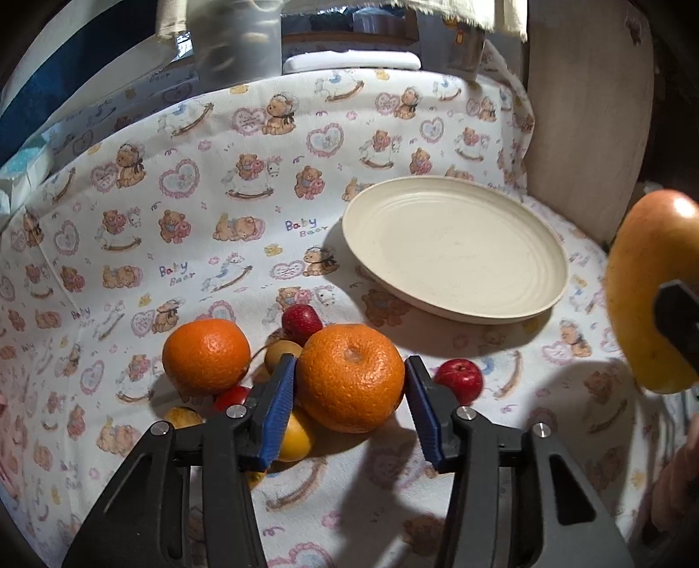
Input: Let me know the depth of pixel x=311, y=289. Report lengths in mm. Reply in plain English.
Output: Along the camera's viewing axis, pixel x=311, y=289 is 192 millimeters out.
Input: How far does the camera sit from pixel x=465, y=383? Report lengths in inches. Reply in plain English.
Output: From the lens, pixel x=465, y=383 is about 4.7 inches away.
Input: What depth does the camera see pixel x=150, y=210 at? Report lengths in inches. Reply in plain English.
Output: In this image, the depth of pixel x=150, y=210 is roughly 7.0 inches.
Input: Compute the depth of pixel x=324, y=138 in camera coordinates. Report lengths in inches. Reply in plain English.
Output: In camera coordinates, pixel x=324, y=138 has a depth of 8.4 inches.
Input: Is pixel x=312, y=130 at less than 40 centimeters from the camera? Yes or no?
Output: Yes
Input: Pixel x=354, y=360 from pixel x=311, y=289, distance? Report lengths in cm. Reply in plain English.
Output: Taking depth into account, pixel x=354, y=360 and pixel x=311, y=289 are 9.5 centimeters apart.
